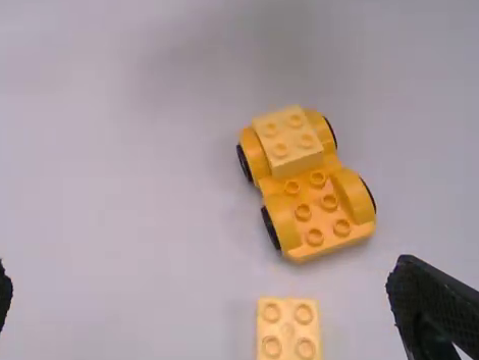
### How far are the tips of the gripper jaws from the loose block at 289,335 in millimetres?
about 130 mm

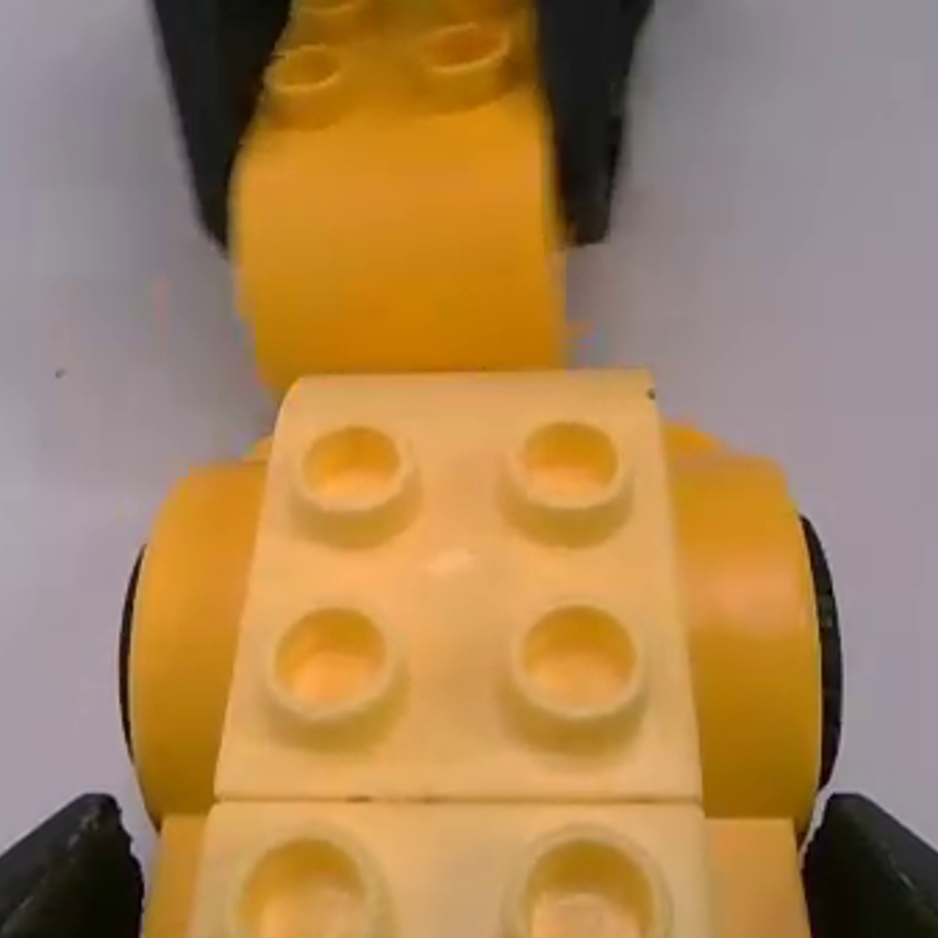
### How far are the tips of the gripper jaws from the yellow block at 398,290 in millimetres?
about 55 mm

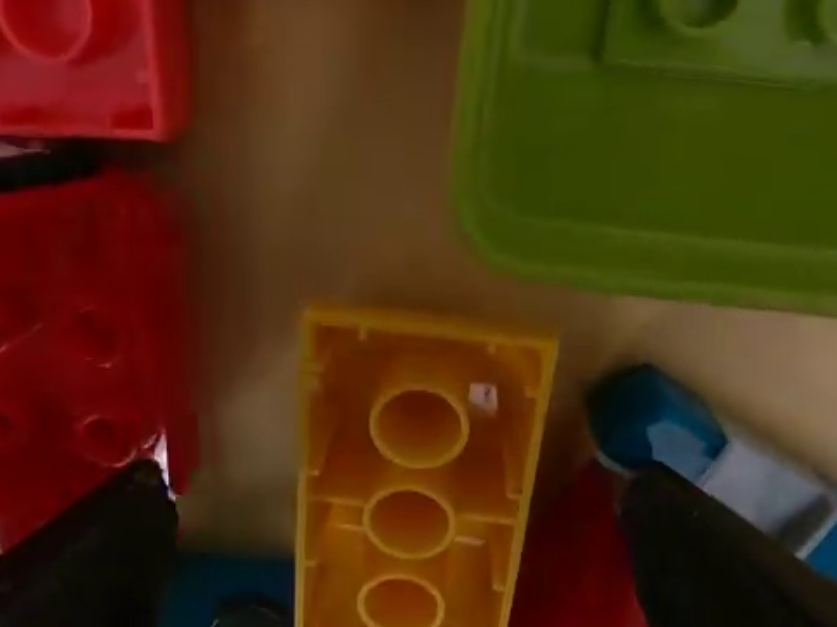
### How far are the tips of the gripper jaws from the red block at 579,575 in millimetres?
about 31 mm

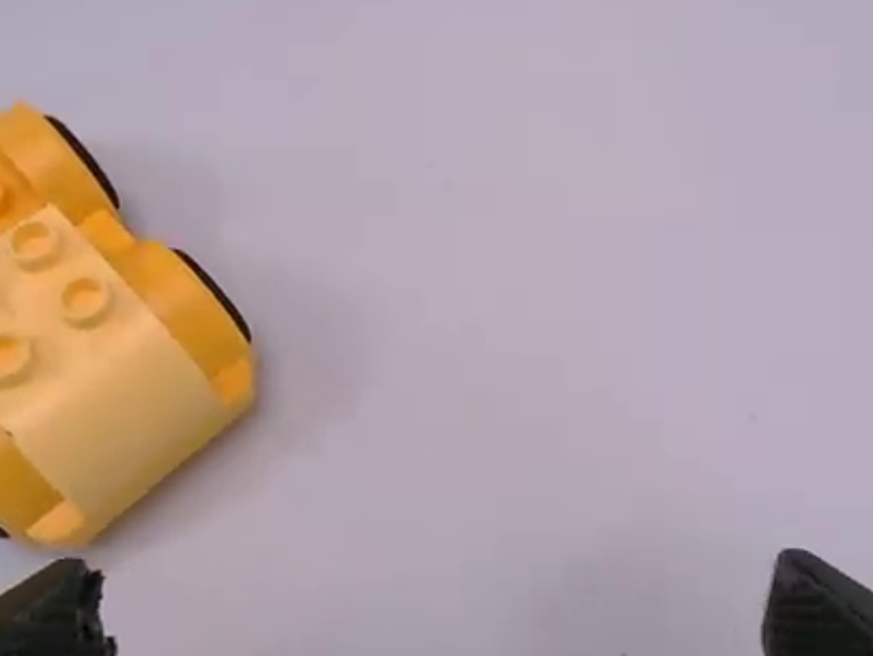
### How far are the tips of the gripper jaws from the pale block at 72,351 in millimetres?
about 87 mm

